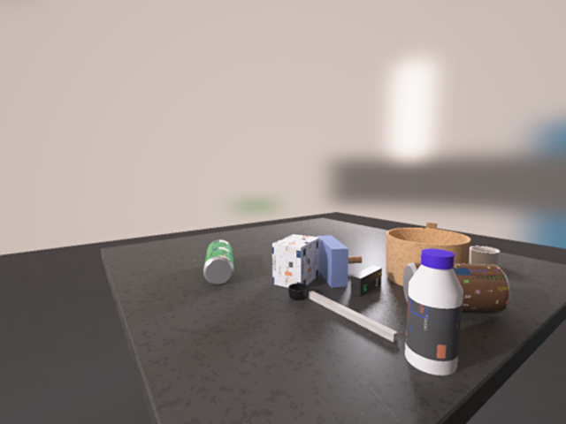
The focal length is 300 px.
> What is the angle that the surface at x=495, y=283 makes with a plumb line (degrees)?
31°
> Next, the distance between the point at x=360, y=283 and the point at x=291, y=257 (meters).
0.12 metres
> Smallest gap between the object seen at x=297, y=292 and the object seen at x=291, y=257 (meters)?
0.01 metres
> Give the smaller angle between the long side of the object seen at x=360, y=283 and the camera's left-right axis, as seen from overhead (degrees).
44°
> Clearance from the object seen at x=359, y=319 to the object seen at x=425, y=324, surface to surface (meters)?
0.02 metres
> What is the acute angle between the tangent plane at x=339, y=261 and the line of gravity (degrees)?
0°
